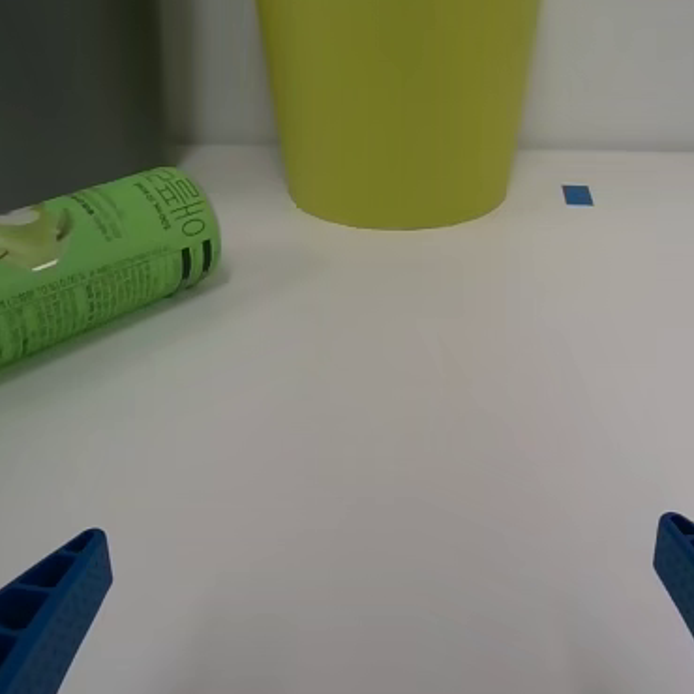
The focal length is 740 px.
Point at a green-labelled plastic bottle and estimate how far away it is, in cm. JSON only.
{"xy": [66, 272], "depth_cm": 32.5}
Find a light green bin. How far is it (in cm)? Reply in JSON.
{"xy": [396, 10], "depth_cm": 39.4}
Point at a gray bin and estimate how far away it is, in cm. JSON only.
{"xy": [49, 10], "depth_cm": 42.3}
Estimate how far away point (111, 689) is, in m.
0.204
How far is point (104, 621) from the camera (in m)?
0.223
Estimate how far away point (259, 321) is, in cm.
37.4
